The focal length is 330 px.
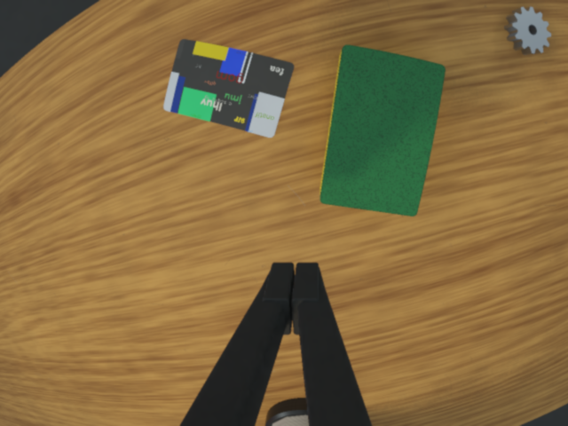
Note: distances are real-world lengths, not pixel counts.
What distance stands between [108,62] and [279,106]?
0.14 m

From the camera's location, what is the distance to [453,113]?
0.675ft

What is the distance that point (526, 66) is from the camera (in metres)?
0.18

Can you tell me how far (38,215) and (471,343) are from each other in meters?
0.45

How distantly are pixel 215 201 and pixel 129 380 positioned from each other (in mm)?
262

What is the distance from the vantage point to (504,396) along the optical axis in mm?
293

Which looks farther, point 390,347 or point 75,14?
point 75,14

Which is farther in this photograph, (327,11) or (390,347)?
(390,347)

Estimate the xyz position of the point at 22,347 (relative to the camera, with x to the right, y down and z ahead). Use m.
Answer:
(-0.387, 0.193, 0.354)

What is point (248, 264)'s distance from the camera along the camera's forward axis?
0.26m

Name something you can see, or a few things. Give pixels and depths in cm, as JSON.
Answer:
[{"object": "card", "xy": [228, 86], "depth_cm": 21.7}, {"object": "gear", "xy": [522, 34], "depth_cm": 16.7}, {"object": "sponge", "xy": [381, 130], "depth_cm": 19.0}]

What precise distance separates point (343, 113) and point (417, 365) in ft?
0.81

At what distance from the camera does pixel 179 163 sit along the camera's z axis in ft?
0.79

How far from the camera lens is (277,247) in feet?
0.83

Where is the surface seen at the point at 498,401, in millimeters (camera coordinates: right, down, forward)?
(254, 231, 296)

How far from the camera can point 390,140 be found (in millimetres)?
191

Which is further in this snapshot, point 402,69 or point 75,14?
point 75,14

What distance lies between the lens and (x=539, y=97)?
7.50 inches
